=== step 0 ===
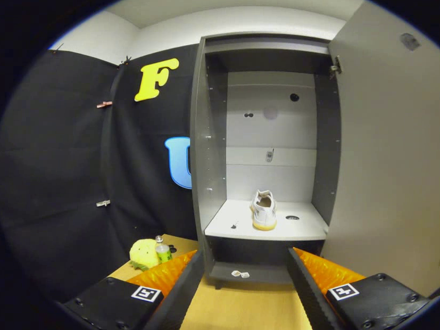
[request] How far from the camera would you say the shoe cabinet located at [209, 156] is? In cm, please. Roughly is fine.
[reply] 50cm
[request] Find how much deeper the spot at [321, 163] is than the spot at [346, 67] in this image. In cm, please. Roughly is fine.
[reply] 25cm
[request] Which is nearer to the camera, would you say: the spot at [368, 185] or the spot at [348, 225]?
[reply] The spot at [368, 185]
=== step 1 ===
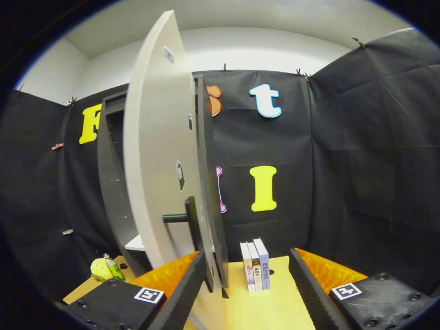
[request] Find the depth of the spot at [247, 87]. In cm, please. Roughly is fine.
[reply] 88cm
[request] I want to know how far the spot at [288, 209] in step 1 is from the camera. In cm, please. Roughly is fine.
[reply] 85cm
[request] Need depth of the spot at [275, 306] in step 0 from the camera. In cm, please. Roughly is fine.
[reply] 36cm
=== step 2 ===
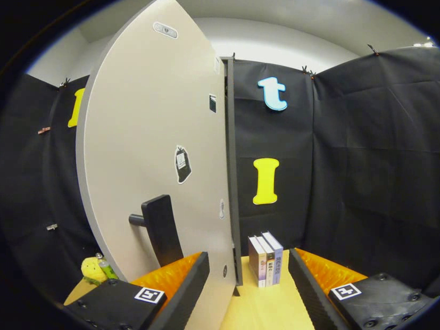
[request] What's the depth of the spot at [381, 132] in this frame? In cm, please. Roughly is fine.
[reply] 50cm
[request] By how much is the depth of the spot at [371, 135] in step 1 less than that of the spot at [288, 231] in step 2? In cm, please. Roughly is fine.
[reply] 37cm
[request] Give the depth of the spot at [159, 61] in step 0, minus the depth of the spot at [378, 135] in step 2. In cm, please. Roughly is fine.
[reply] 31cm
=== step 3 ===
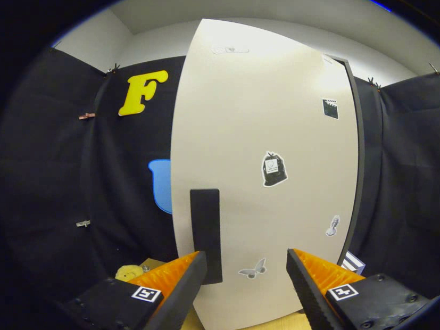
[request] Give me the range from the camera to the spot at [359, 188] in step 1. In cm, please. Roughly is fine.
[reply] 56cm
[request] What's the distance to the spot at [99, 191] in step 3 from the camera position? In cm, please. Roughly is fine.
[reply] 78cm
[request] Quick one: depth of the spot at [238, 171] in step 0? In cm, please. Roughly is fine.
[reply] 69cm
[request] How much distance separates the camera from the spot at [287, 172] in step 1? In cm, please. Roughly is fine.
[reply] 85cm
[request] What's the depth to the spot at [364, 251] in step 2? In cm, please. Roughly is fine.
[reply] 51cm
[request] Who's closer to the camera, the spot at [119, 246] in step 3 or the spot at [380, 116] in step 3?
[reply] The spot at [380, 116] in step 3
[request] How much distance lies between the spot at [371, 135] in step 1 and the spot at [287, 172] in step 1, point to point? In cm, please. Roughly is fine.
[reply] 48cm
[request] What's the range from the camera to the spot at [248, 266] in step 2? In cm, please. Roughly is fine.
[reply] 68cm
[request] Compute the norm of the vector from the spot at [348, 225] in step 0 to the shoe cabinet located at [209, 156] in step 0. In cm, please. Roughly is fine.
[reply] 41cm
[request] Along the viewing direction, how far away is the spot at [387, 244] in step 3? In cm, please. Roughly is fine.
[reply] 49cm
